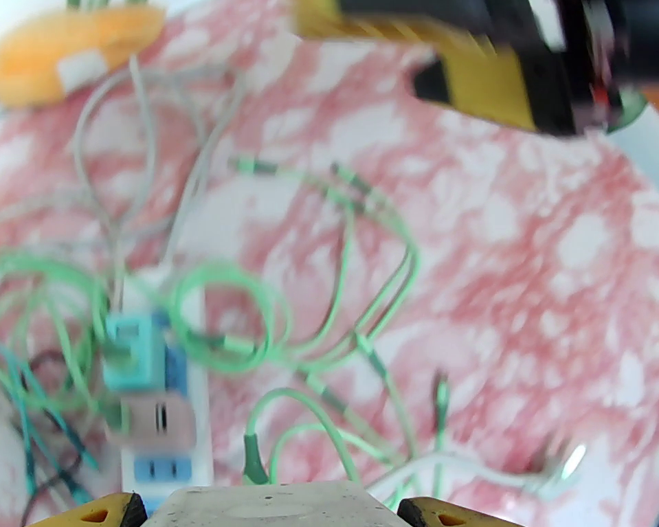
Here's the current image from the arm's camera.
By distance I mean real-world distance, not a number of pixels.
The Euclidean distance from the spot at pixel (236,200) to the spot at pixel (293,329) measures 0.110 m.
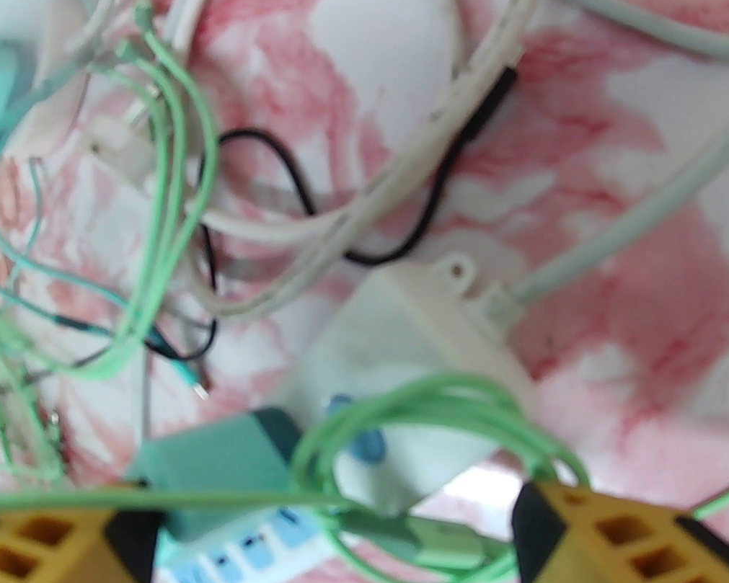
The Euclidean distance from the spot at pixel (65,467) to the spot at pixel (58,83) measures 0.264 m.
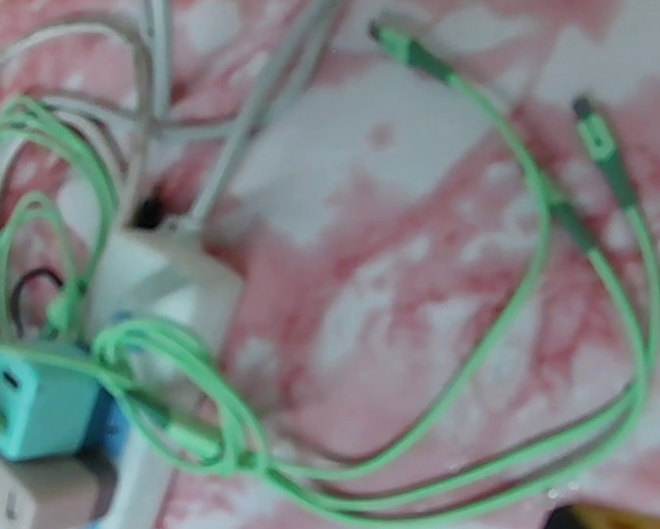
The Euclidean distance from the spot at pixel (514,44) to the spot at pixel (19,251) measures 0.268 m.
